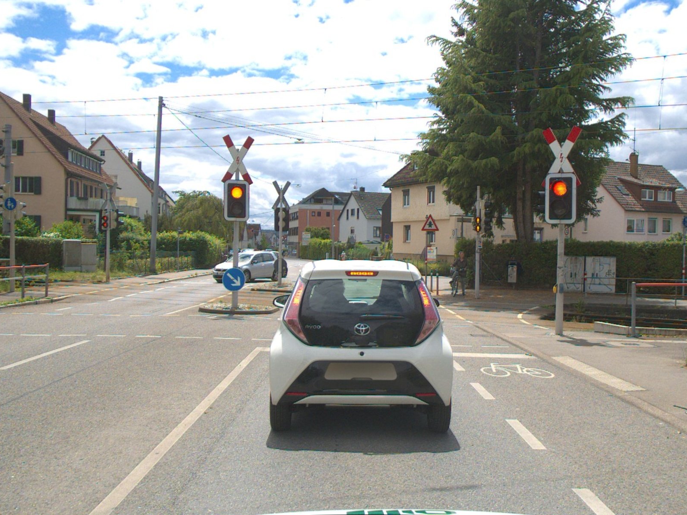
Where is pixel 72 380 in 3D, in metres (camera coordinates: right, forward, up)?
(-3.20, 8.32, -1.39)

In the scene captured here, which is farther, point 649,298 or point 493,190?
point 493,190

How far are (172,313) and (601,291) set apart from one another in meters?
14.5

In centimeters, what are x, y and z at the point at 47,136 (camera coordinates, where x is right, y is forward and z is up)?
(-2438, 5783, 950)

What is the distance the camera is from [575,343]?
12754 mm

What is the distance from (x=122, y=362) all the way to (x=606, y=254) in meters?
22.2

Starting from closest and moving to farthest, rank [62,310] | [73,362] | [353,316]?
1. [353,316]
2. [73,362]
3. [62,310]

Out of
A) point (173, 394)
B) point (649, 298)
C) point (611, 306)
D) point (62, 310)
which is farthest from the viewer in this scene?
point (649, 298)

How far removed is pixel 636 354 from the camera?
36.5 ft

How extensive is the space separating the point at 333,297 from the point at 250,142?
12.9m

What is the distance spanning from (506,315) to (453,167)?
758 centimetres

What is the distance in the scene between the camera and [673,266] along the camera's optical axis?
26.1 m

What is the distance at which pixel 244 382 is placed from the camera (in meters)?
8.38

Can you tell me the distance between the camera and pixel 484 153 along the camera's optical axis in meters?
27.2

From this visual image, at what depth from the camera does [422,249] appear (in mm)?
54956

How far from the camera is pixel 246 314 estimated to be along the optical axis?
57.8 feet

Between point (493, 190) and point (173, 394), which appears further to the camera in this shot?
point (493, 190)

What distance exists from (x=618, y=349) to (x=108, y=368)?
8225 mm

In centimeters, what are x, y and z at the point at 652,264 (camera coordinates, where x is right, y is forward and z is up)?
(1197, 2652, -25)

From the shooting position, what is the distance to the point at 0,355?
34.2ft

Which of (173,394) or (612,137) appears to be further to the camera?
(612,137)

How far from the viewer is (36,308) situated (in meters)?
19.1

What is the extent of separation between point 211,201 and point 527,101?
164 ft
